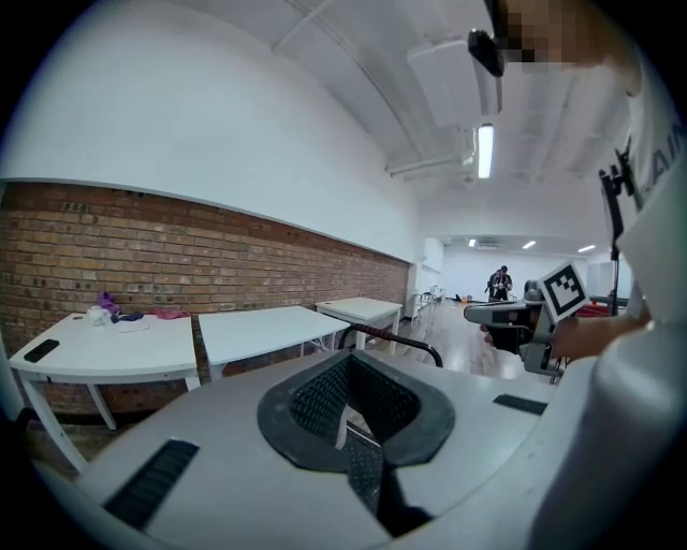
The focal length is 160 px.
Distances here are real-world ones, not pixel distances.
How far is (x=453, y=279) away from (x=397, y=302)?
3.846 m

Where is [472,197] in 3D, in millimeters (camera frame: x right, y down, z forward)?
(2738, -1690, 2822)

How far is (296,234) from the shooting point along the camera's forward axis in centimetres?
133.5

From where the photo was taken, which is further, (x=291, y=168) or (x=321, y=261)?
(x=321, y=261)

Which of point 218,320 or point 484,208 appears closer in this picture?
point 218,320

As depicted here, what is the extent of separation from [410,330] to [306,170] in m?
3.123

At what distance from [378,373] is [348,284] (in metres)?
1.865

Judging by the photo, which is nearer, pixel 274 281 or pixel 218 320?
pixel 218 320

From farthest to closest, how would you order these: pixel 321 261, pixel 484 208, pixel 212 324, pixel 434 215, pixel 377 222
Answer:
pixel 434 215, pixel 484 208, pixel 377 222, pixel 321 261, pixel 212 324

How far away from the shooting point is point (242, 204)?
0.845 metres

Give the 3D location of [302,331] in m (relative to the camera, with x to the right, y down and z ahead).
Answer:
(-0.246, 0.311, 0.837)

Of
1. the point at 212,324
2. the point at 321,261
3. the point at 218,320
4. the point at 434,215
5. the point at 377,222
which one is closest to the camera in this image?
the point at 212,324

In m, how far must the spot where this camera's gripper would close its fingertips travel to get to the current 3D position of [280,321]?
0.962

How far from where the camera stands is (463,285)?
5.388 meters

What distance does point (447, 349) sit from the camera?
215.0 cm

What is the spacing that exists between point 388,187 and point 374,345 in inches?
96.08

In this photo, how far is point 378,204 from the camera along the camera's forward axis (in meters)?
2.112

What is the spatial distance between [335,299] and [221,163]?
1.549 metres

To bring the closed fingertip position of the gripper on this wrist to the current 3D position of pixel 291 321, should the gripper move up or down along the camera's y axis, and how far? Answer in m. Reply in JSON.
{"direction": "down", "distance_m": 0.246}

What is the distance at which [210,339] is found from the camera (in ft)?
1.810

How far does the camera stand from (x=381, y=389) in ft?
0.249

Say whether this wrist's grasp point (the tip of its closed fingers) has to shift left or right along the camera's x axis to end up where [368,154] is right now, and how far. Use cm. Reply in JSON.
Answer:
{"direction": "right", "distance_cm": 27.8}

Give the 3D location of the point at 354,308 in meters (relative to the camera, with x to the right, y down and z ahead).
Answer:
(0.068, 0.316, 1.461)

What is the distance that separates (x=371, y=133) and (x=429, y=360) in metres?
3.238

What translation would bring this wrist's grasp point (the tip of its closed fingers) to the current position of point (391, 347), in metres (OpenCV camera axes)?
(0.513, 0.817, 1.686)

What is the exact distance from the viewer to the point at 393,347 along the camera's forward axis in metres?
1.782

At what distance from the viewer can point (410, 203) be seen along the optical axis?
3.126 metres
